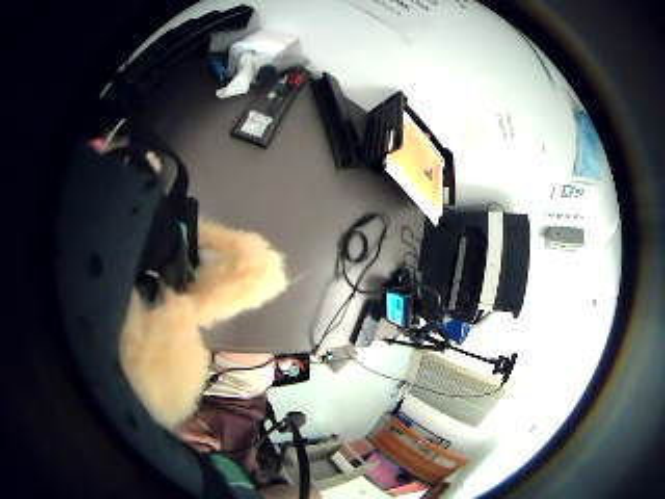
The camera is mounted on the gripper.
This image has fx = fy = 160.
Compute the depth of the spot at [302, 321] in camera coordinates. 33.8 centimeters
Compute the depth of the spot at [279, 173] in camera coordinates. 30.2 centimeters
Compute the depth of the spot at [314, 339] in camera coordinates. 35.5 centimeters
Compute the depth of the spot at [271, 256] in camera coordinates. 30.1 centimeters
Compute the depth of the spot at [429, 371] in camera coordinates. 170.8 centimeters
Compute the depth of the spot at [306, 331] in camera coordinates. 34.3 centimeters
